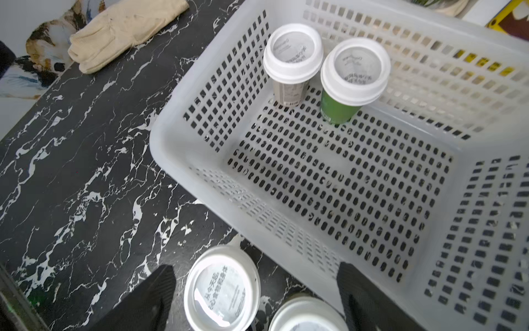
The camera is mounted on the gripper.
Question: Relative position in the image: is the basket at column 397, row 192 right or left of the yogurt cup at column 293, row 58?
Answer: Right.

Question: Considering only vertical motion in the image, which direction moves the gripper away from the yogurt cup?
Answer: Down.

Question: in the photo, does the basket at column 397, row 192 have to go down or up to get to the yogurt cup?
Answer: Up.

